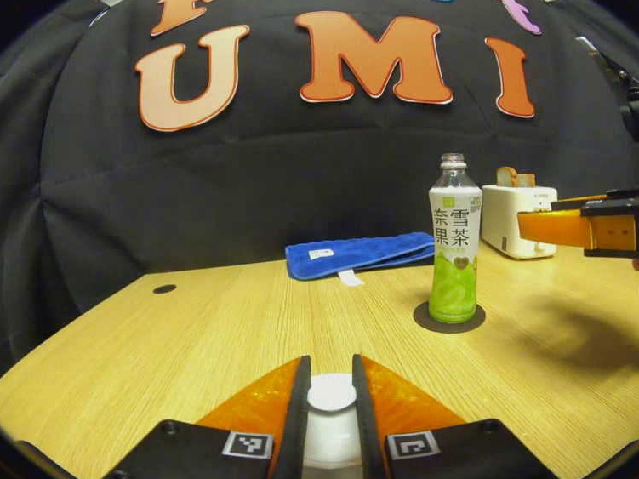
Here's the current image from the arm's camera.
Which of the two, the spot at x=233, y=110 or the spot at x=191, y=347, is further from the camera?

the spot at x=233, y=110

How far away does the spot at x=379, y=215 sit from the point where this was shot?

approximately 63.3 cm

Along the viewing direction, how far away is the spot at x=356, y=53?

approximately 49.3 cm

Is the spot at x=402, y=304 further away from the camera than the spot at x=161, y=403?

yes

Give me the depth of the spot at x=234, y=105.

approximately 55.5 cm

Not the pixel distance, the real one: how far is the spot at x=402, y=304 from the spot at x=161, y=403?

approximately 35.6 cm

